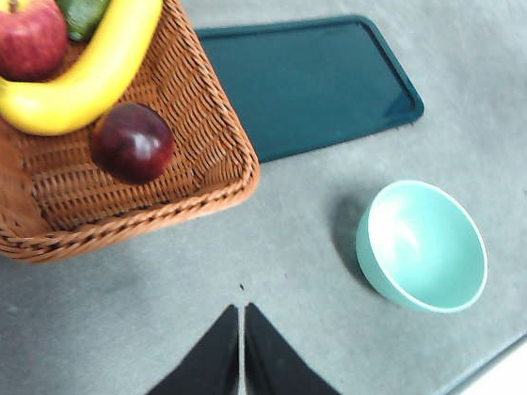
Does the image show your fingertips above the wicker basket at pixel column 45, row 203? No.
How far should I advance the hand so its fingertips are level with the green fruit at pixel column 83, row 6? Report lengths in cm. About 28.8 cm.
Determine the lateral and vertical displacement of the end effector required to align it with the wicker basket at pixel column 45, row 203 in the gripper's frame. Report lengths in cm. It's 15.3 cm left and 3.7 cm down.
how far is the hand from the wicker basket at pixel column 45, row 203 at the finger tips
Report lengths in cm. roughly 26.1 cm
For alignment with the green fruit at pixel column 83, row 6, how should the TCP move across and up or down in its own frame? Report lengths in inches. Move 5.2 in left and 4.3 in up.
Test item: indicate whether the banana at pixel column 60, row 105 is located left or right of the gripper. Left, judging by the image.
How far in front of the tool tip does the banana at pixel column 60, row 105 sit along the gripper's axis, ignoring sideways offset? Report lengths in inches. 8.5 in from the fingertips.
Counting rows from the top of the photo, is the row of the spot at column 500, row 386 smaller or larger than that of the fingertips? The row number is larger for the spot at column 500, row 386.
